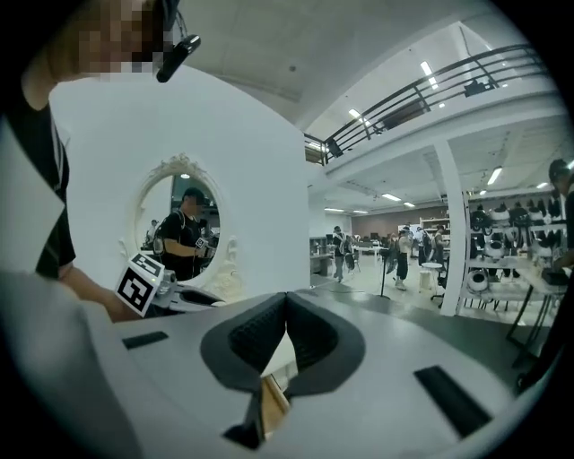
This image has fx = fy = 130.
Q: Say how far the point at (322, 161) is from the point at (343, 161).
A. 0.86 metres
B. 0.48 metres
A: A
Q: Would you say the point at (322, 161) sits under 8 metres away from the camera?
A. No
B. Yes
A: B
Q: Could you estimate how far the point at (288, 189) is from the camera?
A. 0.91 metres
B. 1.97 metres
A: A
